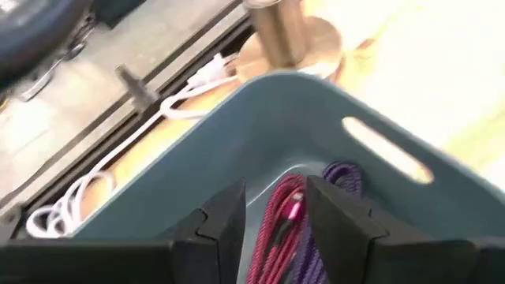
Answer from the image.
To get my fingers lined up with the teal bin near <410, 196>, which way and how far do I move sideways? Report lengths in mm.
right by 65 mm
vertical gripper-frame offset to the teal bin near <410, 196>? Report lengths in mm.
down by 10 mm
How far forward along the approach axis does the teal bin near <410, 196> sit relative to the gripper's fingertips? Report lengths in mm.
10 mm
